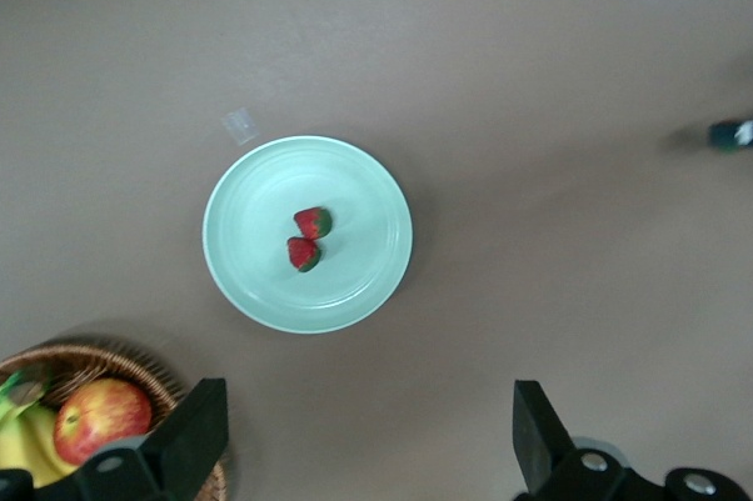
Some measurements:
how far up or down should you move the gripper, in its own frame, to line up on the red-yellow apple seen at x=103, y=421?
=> You'd move 0.153 m down.
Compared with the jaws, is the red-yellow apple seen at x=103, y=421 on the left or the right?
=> It's left for the red-yellow apple seen at x=103, y=421.
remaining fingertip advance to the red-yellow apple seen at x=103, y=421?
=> 0.252 m in the pointing direction.
